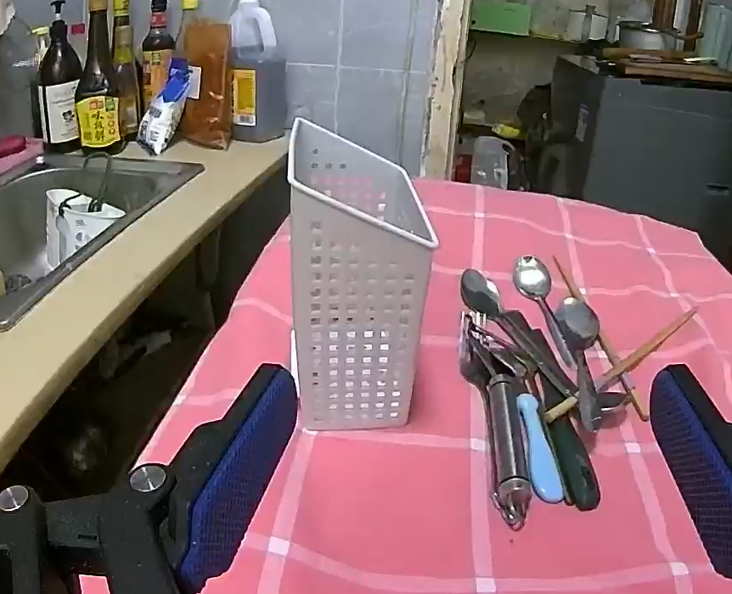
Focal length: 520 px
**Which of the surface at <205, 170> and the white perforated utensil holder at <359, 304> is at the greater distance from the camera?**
surface at <205, 170>

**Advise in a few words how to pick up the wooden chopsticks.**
Grip them gently around the middle

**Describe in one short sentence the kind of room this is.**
It is a kitchen with a sink and bottles along a tiled wall.

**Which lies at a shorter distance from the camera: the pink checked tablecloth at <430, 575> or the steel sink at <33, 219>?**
pink checked tablecloth

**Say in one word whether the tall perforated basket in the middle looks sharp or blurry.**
Sharp

